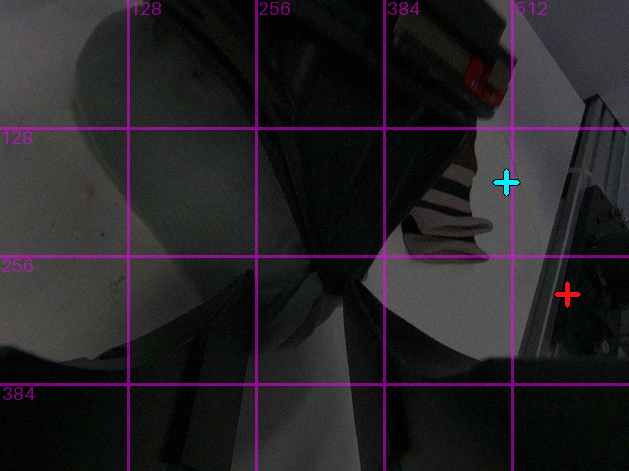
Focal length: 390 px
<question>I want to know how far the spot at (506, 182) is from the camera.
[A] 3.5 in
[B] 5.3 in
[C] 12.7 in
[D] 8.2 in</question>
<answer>[C] 12.7 in</answer>
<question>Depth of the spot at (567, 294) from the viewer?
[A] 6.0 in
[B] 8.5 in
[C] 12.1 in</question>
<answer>[C] 12.1 in</answer>
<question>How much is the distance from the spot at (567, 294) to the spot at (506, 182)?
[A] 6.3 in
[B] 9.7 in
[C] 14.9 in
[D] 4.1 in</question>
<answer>[D] 4.1 in</answer>
